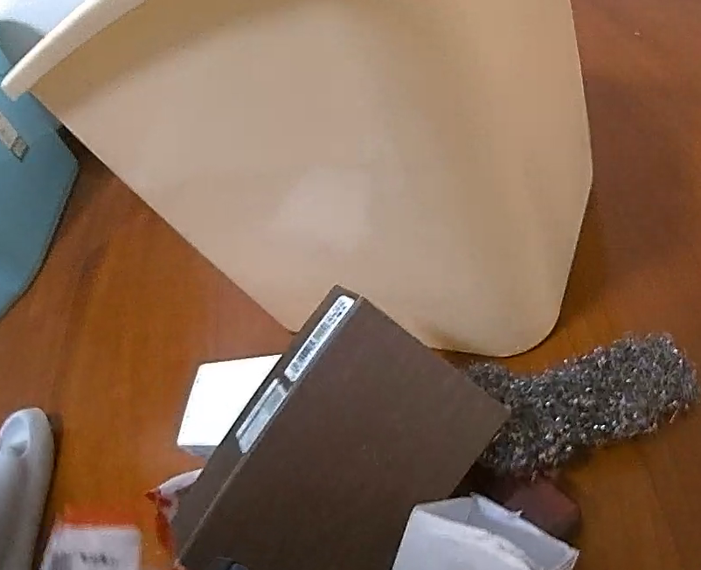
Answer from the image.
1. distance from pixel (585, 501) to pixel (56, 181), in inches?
37.9
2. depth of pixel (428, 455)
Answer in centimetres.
20.0
